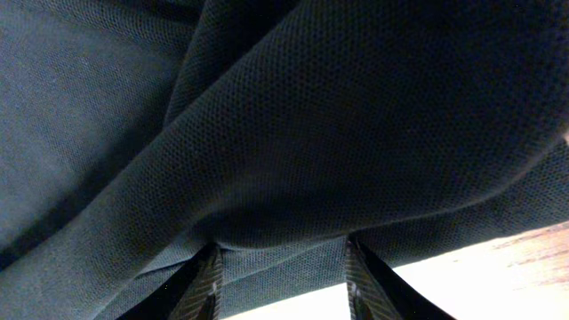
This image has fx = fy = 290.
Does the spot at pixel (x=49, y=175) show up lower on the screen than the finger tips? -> no
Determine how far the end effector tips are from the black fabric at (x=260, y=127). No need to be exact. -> about 5 cm
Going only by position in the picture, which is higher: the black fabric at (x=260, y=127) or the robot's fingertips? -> the black fabric at (x=260, y=127)
